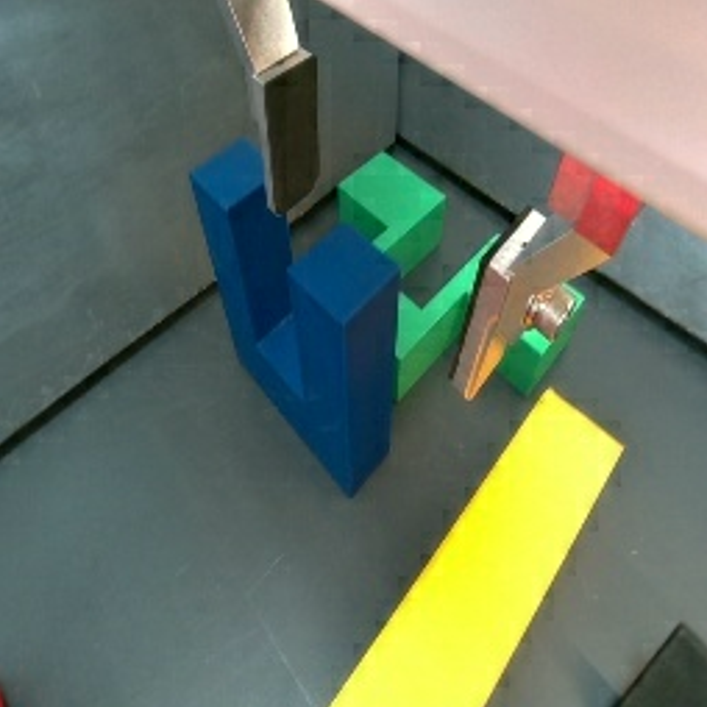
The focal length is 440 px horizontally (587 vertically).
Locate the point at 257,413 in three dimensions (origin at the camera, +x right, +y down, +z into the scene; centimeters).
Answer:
(-5.5, 2.6, 25.0)

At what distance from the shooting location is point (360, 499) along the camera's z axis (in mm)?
223

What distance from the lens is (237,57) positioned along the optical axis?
0.980 feet

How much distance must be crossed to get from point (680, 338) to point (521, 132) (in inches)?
5.76

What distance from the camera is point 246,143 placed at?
0.661ft

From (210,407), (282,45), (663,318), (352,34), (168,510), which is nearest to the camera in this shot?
(282,45)

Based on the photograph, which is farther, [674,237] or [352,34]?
[352,34]

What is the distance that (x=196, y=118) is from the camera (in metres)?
0.285

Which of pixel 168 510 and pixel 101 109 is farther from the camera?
pixel 101 109

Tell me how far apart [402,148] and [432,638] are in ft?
1.003

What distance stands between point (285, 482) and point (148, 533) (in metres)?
0.071

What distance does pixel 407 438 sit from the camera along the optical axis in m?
0.240

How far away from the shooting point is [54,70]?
245mm

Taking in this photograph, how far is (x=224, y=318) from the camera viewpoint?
28.6 cm

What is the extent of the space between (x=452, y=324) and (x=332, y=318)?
0.126 meters

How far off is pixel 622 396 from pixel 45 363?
330 mm

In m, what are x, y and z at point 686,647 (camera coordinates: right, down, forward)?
(0.118, 0.078, 0.156)

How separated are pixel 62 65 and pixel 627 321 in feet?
1.183

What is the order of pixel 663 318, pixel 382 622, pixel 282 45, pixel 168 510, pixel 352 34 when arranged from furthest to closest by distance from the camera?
pixel 352 34 > pixel 663 318 > pixel 168 510 > pixel 382 622 > pixel 282 45

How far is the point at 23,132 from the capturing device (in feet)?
0.782

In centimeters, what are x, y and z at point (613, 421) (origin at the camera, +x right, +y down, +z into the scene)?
(14.4, 2.8, 24.2)

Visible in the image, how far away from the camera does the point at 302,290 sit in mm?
157

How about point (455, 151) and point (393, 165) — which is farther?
point (455, 151)
